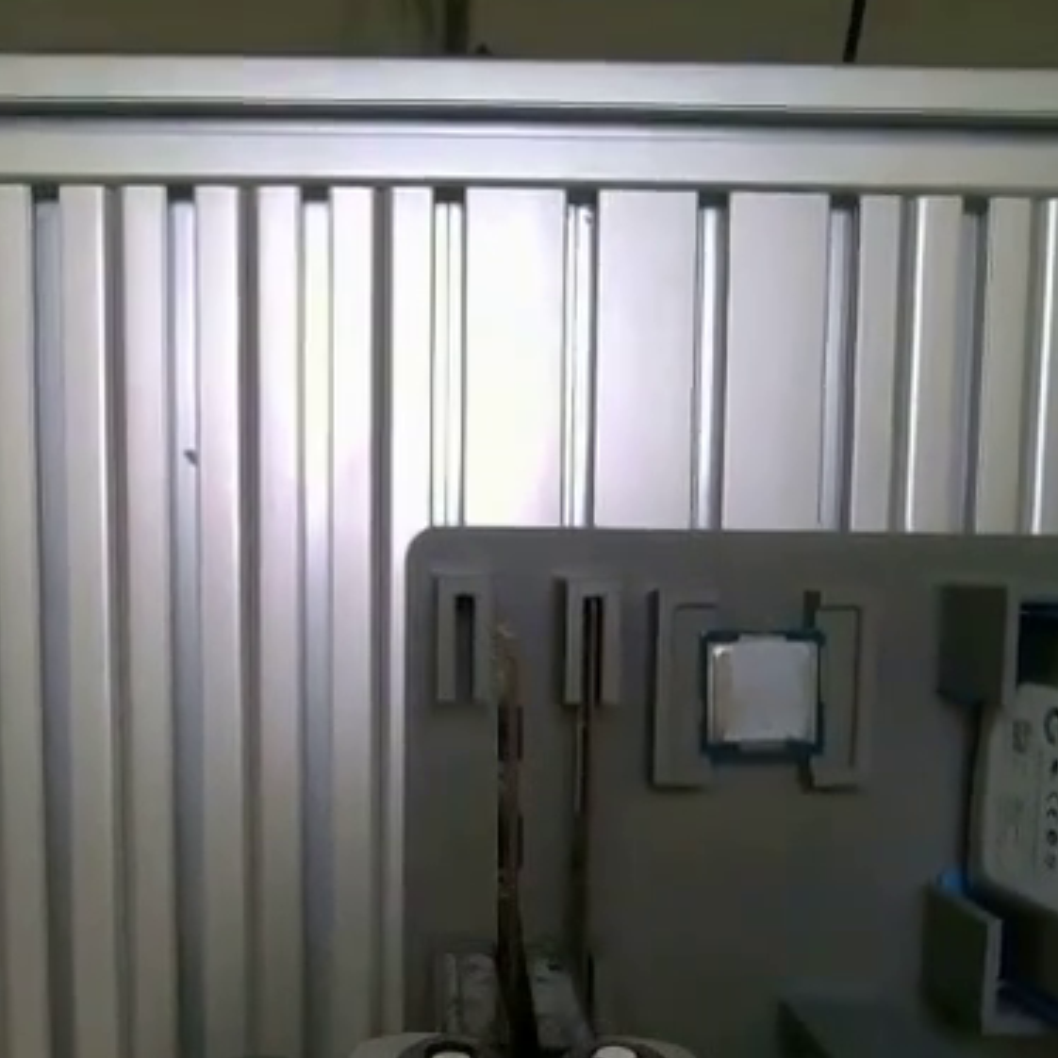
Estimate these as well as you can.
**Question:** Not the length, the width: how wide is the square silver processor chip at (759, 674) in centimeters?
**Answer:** 3.3 cm

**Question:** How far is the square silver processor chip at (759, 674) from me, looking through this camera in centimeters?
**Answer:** 32.1 cm

